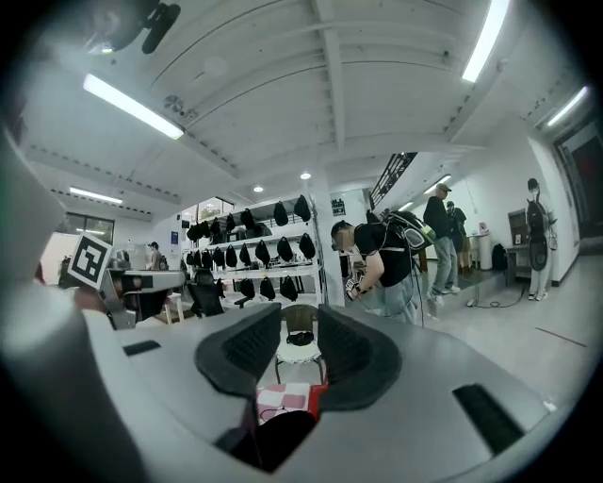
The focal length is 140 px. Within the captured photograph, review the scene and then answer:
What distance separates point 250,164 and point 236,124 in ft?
2.976

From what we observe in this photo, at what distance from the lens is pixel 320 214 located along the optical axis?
1.895 metres

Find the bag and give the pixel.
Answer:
(274, 440)

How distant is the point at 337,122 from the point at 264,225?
1.628m

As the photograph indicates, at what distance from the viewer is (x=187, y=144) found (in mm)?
1392

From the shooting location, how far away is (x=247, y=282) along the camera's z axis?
5.037ft

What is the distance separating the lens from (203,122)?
128.7cm

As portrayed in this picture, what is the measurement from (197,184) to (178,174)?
49.2 cm

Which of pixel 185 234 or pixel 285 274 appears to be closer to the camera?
pixel 285 274

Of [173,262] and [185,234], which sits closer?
[173,262]

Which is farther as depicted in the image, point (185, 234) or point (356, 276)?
point (185, 234)

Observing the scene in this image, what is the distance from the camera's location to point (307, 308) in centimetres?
132.8

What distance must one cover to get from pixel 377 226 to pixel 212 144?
239.6 cm

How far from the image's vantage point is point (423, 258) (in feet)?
9.911

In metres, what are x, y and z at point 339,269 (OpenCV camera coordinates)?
(0.505, 0.435, 1.757)

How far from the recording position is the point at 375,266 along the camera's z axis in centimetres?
88.8

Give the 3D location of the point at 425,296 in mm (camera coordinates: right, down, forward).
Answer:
(1793, 879, 1552)

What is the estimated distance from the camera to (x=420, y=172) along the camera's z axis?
269.7 cm
